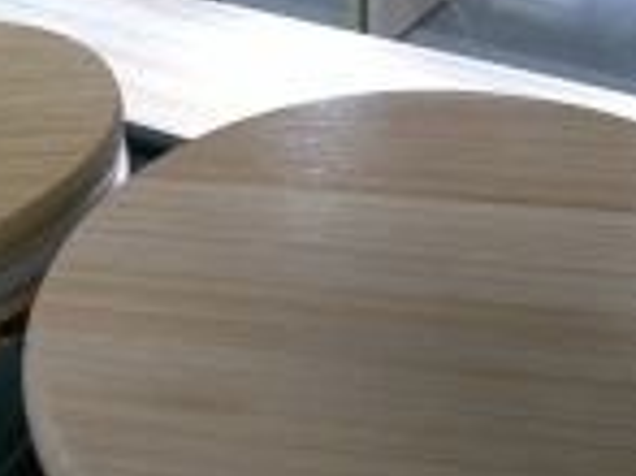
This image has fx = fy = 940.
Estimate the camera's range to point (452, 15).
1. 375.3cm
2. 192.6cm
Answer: 2. 192.6cm
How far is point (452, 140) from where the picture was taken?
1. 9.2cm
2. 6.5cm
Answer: 1. 9.2cm
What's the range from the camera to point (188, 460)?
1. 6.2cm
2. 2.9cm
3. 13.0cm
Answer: 1. 6.2cm
